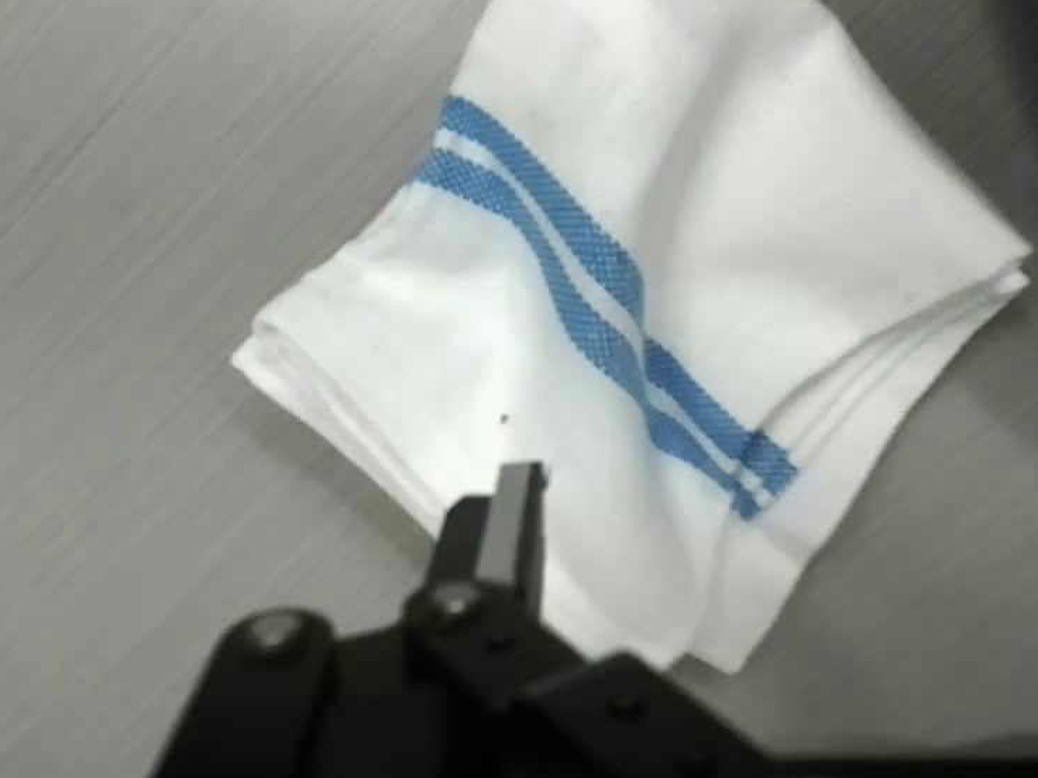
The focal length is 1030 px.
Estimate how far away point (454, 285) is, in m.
0.266
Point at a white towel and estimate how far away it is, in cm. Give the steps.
Location: (683, 265)
Edges: (438, 131), (877, 455)
Span in pixels = √((877 − 438)² + (455 − 131)²) = 546 px
Physical span ≈ 14.4 cm
Depth = focal length × physical span ÷ span in pixels = 1030 × 14.4 ÷ 546 = 27.2 cm
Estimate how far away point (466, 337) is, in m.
0.268
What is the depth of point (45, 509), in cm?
30.3
